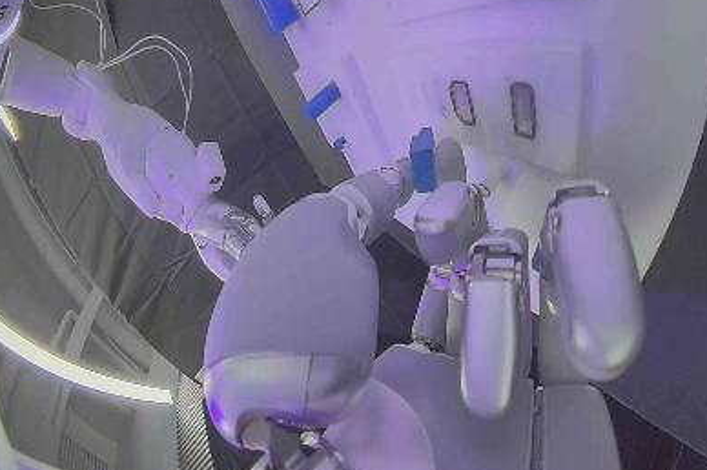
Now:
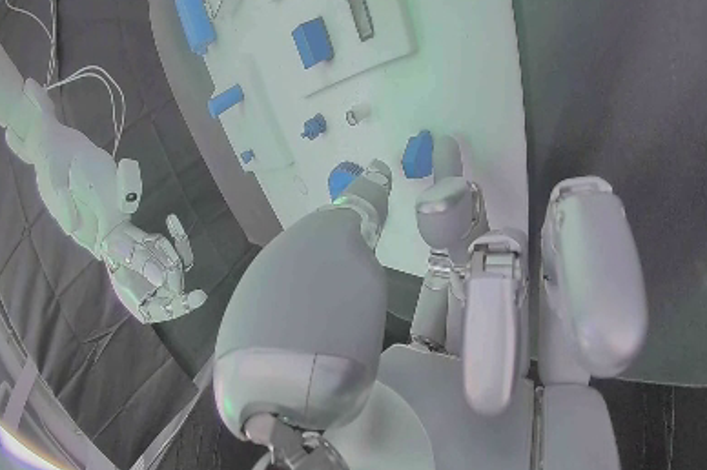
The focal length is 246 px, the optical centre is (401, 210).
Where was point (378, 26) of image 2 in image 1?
[542, 133]
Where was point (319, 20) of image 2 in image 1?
[463, 86]
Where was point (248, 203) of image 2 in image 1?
[327, 160]
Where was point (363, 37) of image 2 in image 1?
[519, 132]
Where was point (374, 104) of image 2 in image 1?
[509, 177]
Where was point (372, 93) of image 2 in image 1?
[510, 169]
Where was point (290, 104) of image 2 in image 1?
[402, 124]
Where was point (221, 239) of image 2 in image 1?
[288, 171]
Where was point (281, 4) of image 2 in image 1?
[404, 31]
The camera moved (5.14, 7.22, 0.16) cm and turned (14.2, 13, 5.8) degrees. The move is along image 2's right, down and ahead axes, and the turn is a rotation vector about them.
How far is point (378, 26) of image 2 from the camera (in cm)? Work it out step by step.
Match in image 1: (542, 133)
Lens distortion: too large to triangulate
Depth by eye ≈ 11.7 cm
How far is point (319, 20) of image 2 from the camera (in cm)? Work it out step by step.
Match in image 1: (463, 86)
Lens distortion: too large to triangulate
Depth by eye ≈ 13.0 cm
